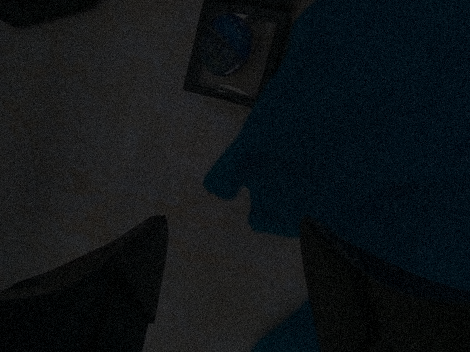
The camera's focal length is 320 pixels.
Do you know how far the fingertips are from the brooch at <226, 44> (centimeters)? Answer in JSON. {"answer_cm": 14.1}
